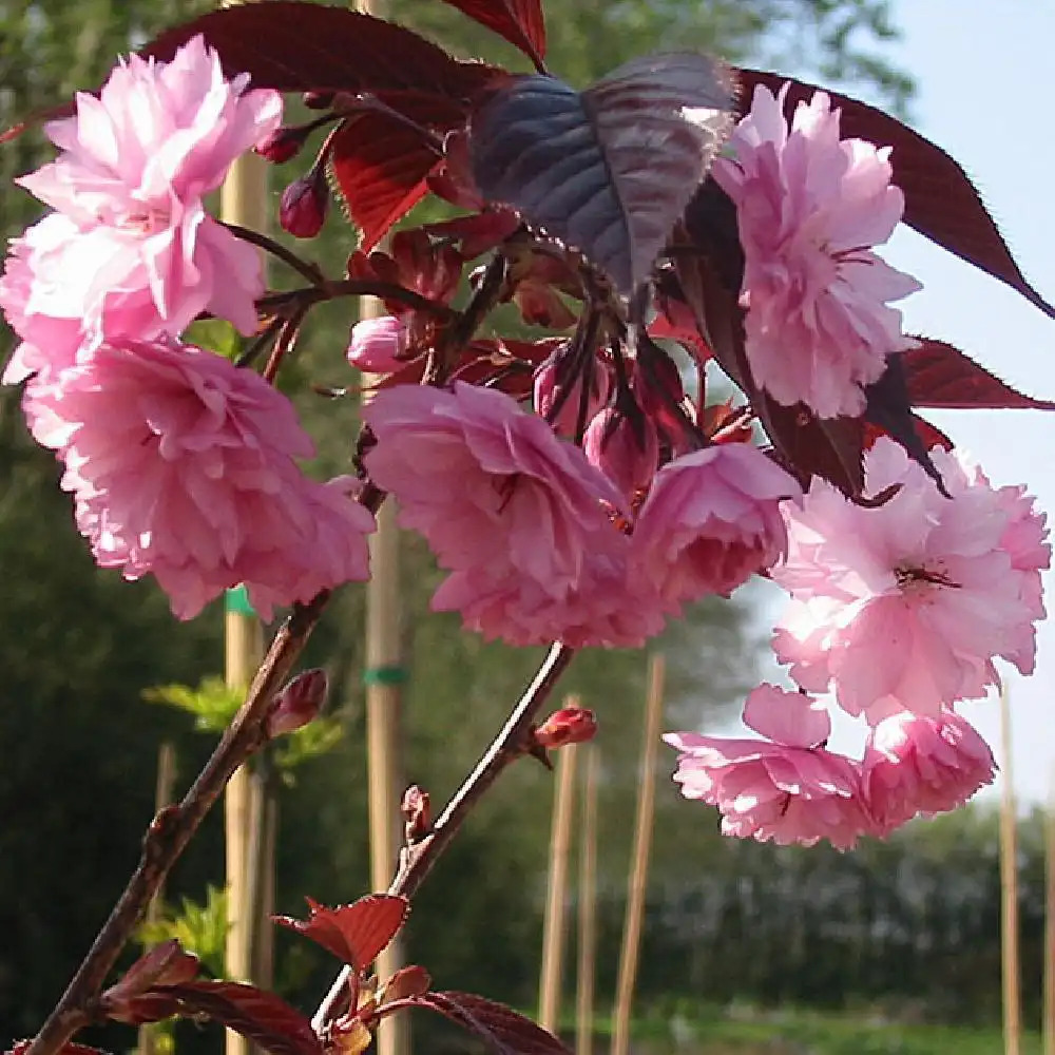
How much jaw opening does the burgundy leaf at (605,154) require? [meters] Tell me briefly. The burgundy leaf at (605,154) has a width of 0.049 m.
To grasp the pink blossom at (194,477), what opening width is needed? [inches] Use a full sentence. The span of the pink blossom at (194,477) from edge to edge is 1.8 in.
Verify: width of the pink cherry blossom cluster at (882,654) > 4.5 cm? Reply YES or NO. YES
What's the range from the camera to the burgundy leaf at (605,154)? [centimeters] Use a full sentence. The distance between the lens and the burgundy leaf at (605,154) is 44.8 cm.
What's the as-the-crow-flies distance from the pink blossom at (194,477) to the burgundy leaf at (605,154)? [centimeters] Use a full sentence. The 3D distance between the pink blossom at (194,477) and the burgundy leaf at (605,154) comes to 9.9 cm.
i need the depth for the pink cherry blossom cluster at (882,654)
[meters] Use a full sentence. The z-distance from the camera to the pink cherry blossom cluster at (882,654) is 0.506 m.
